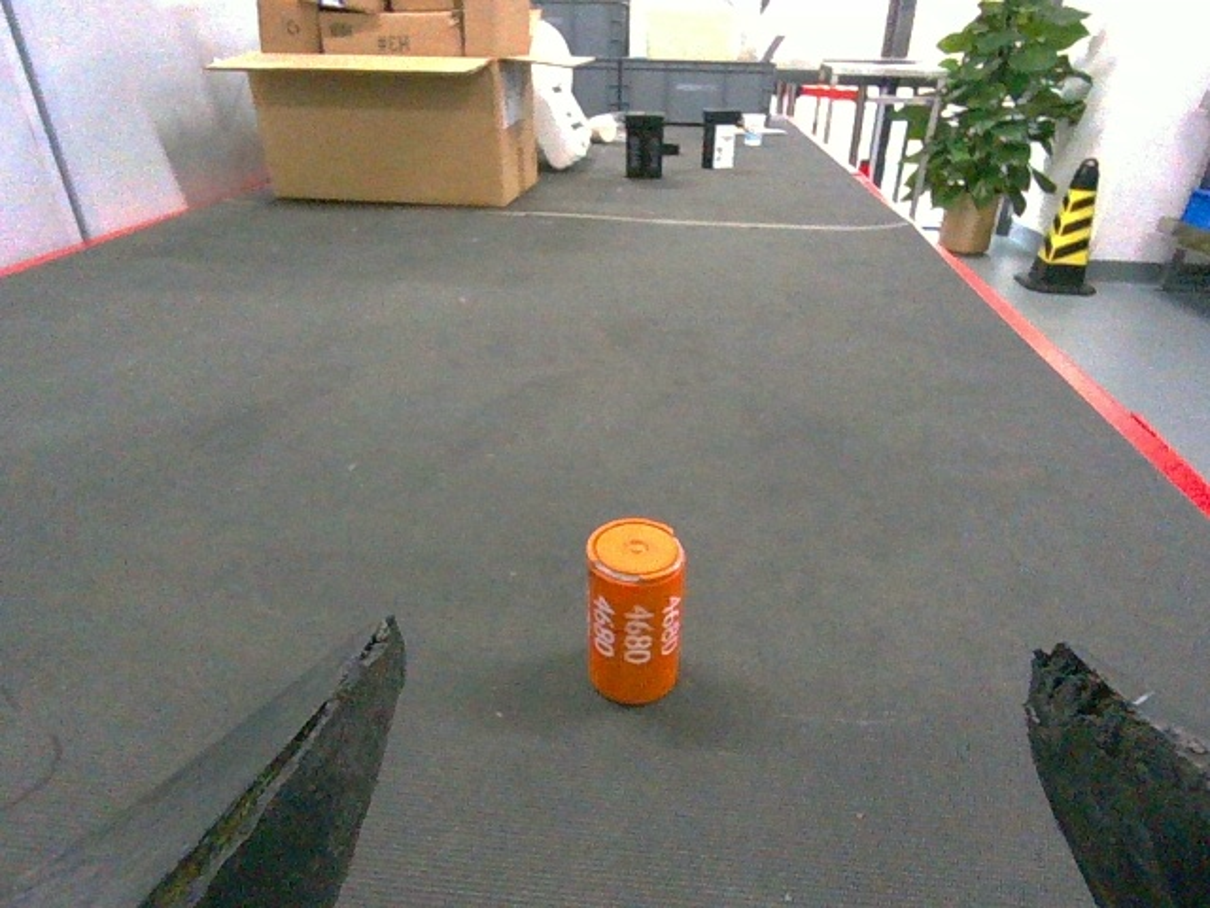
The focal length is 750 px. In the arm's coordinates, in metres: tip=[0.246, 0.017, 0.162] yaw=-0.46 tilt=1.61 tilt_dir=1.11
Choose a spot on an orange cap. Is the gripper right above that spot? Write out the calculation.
Orange cap: pixel (634, 611)
Spot straight below the gripper: below the picture
Offset right in the picture ≈ -0.006 m
Offset up in the picture ≈ 0.189 m
Picture right, in the arm's axes = (cos(yaw), sin(yaw)) = (cos(-0.46), sin(-0.46)) = (0.896, -0.444)
Picture up, in the arm's axes = (-sin(yaw), cos(yaw)) = (0.444, 0.896)
Move = offset right × picture right + offset up × picture up = -0.006 × (0.896, -0.444) + 0.189 × (0.444, 0.896) = (0.079, 0.172) m
New position = tip + move = (0.246, 0.017) + (0.079, 0.172) = (0.325, 0.189) m
Distance to move = √(0.079² + 0.172²) = 0.189 m
Lined up (within 0.02 m)? 0.189 ≥ 0.02, so no
